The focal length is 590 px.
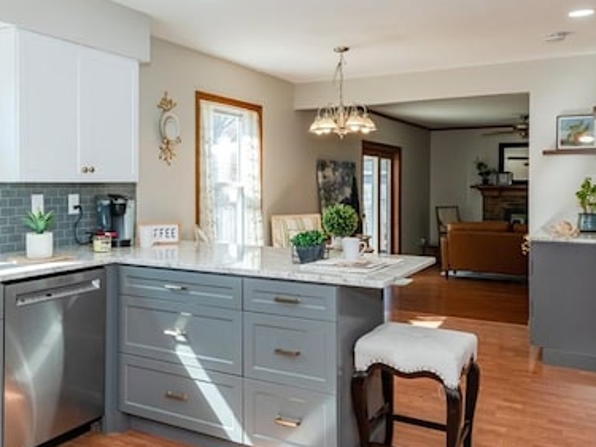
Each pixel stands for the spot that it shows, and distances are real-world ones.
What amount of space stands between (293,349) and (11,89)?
1.96m

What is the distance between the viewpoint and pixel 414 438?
324cm

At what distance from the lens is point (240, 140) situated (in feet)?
18.5

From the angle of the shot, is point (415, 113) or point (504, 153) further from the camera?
point (504, 153)

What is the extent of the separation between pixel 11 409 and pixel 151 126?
2379mm

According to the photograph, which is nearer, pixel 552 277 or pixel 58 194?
pixel 58 194

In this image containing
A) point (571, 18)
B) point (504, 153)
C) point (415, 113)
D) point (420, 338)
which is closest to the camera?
point (420, 338)

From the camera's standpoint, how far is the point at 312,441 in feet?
8.82

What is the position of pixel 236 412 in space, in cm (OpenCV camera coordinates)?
(-31, 91, 287)

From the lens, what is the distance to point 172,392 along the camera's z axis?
3.03 metres

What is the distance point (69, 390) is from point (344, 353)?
1405 mm

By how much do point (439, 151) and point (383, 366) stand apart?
9.55 m

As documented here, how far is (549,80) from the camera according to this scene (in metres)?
5.32

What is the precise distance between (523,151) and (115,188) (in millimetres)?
8875

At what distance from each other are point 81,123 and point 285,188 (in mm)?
3163

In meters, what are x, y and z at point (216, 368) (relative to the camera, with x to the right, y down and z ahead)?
(-0.41, 0.71, 2.90)

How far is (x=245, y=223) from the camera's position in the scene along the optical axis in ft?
18.5

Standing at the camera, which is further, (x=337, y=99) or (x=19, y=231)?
(x=337, y=99)

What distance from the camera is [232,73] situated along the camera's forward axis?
17.5ft

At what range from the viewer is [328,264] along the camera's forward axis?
2.83 meters

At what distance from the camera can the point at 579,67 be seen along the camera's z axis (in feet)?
17.2

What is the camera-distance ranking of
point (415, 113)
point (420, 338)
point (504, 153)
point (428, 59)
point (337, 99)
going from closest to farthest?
point (420, 338) < point (428, 59) < point (337, 99) < point (415, 113) < point (504, 153)

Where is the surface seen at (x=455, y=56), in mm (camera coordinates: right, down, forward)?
(1355, -1457, 5176)
